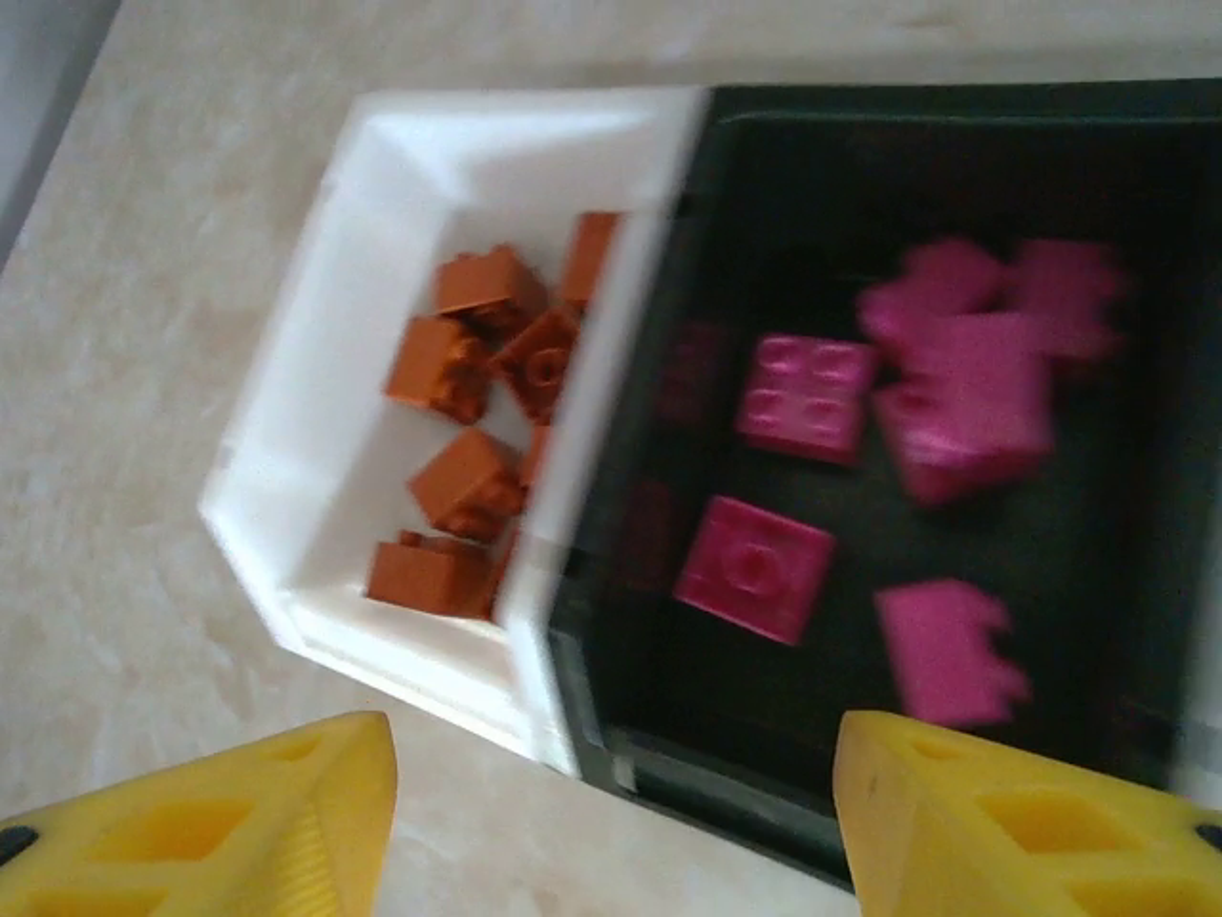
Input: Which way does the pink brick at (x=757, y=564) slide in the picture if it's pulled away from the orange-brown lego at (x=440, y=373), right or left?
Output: right
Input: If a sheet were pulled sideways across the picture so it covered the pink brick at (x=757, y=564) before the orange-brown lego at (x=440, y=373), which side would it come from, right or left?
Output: right
